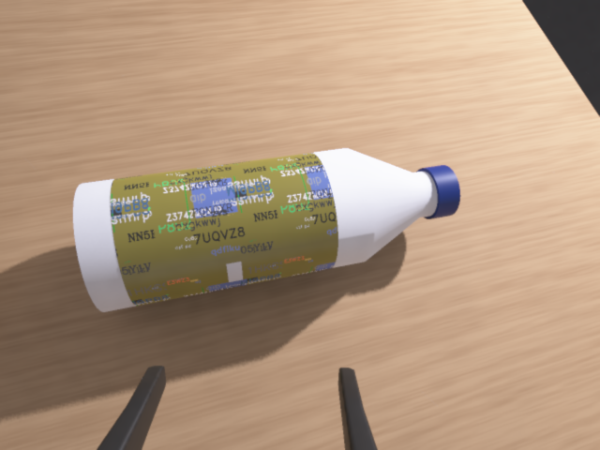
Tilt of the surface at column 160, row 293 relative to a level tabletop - 82 deg
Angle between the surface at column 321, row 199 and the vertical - 75 deg
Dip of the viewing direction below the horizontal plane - 64 deg
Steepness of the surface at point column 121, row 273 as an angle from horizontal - 47 deg
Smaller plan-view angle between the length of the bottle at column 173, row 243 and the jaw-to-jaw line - 14 deg
